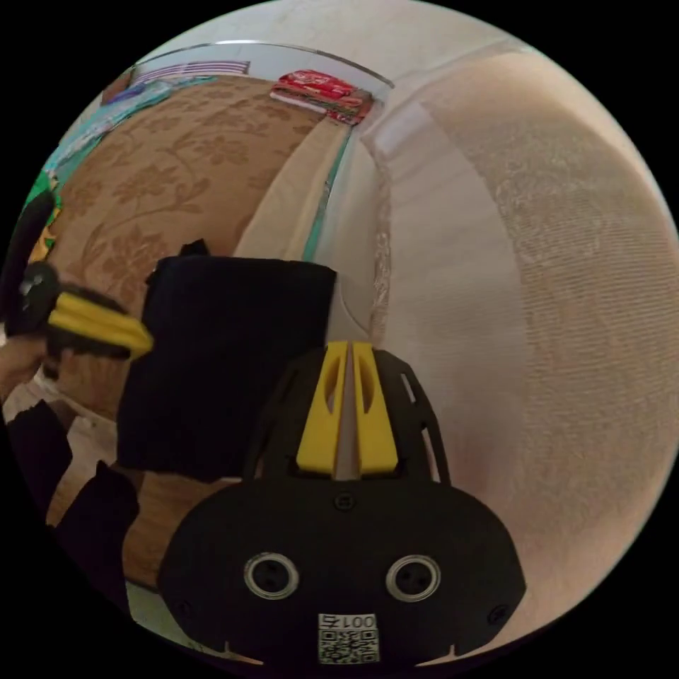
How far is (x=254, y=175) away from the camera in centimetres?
28.9
